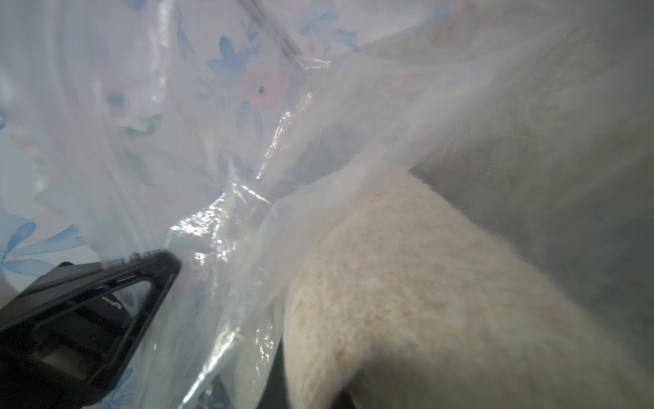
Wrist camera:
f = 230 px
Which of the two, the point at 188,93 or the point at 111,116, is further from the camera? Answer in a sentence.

Seen from the camera, of the point at 188,93 and the point at 111,116 the further one is the point at 188,93.

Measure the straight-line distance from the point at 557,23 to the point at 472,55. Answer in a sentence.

The direct distance between the point at 557,23 and the point at 472,55 works out to 3.4 in.

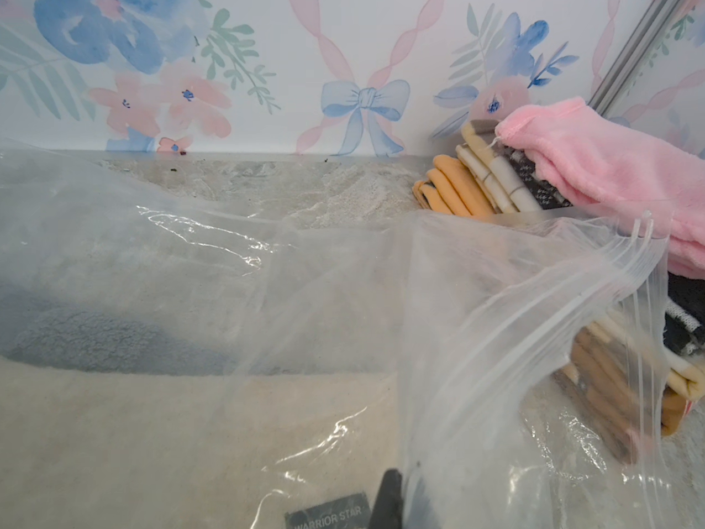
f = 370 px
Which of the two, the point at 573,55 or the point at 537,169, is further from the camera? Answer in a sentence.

Seen from the camera, of the point at 573,55 and the point at 537,169 the further one is the point at 573,55.

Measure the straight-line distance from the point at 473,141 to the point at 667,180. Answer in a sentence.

The direct distance between the point at 473,141 and the point at 667,180 works out to 9.8 in.

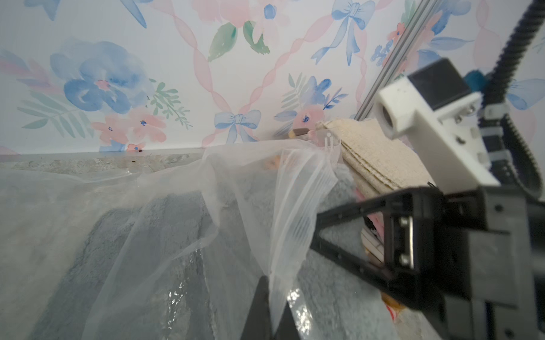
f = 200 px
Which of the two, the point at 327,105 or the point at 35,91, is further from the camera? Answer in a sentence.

Seen from the camera, of the point at 327,105 and the point at 35,91 the further one is the point at 327,105.

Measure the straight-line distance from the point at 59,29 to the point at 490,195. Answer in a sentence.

The direct distance between the point at 59,29 and the point at 490,195 works out to 22.1 in.

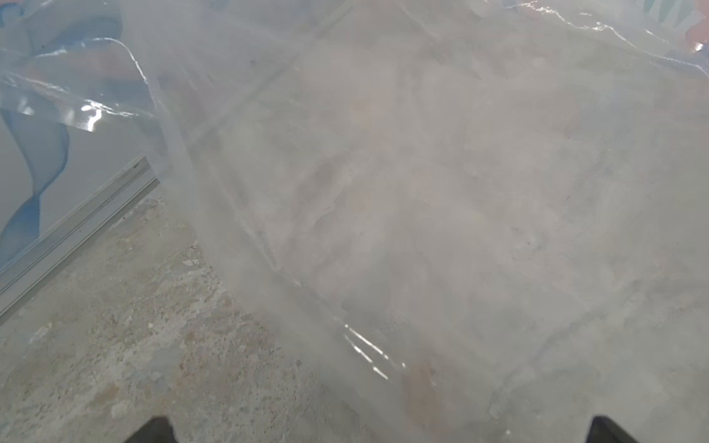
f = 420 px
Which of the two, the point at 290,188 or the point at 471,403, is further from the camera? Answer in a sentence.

Seen from the camera, of the point at 290,188 and the point at 471,403 the further one is the point at 290,188.

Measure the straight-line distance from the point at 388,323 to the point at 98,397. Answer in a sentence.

The direct distance between the point at 388,323 and the point at 98,397 works out to 5.4 in.

